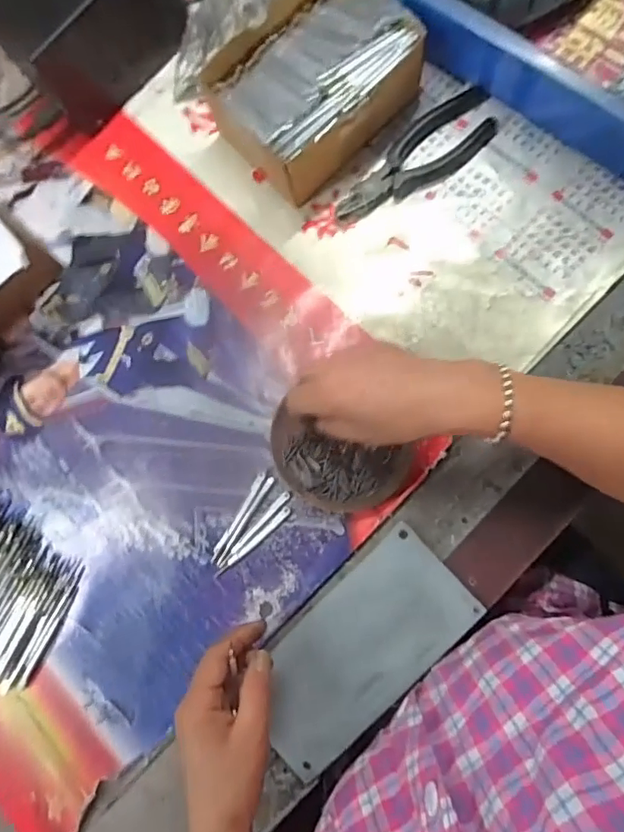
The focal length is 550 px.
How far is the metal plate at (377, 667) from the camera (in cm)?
44.3
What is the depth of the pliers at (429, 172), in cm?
49.3
